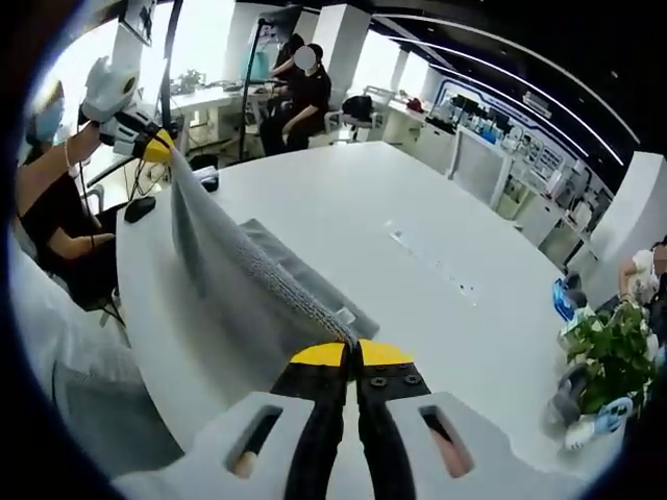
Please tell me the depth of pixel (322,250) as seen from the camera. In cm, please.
It's 43.0cm away.

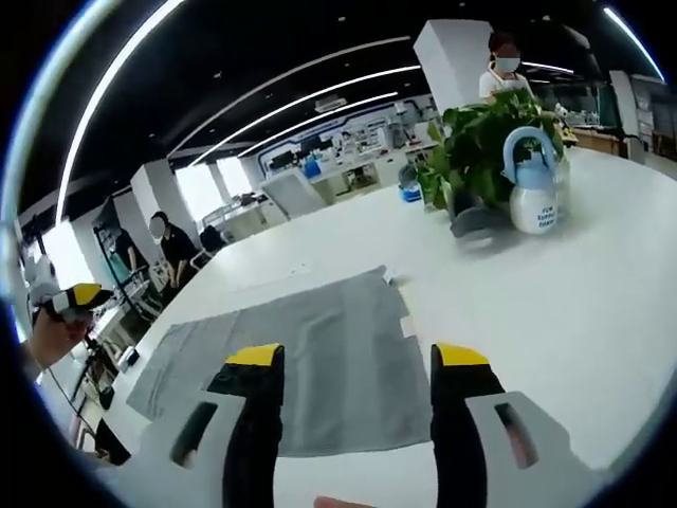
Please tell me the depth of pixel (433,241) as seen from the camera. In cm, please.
It's 47.0cm away.

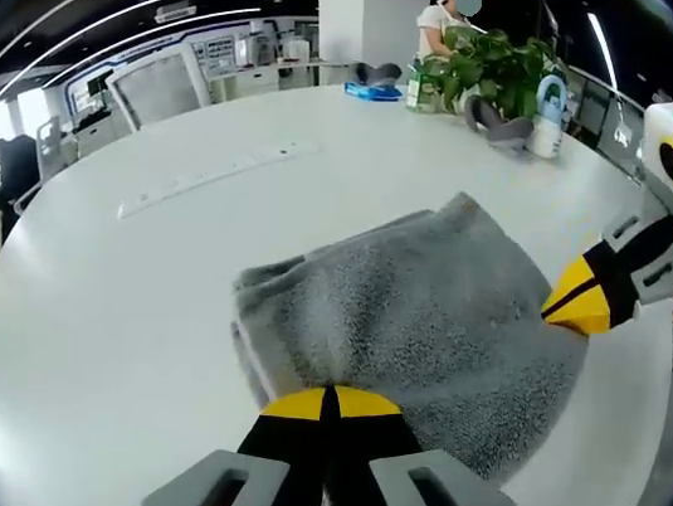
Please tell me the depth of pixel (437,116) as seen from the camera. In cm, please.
It's 58.4cm away.

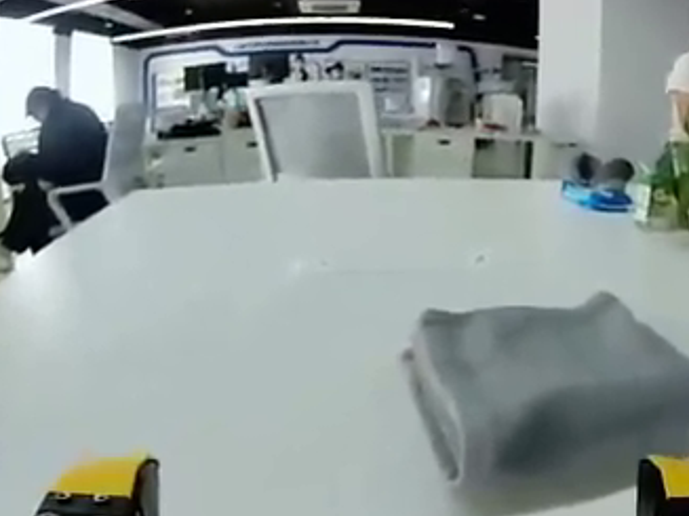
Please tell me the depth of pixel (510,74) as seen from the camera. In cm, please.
It's 571.4cm away.

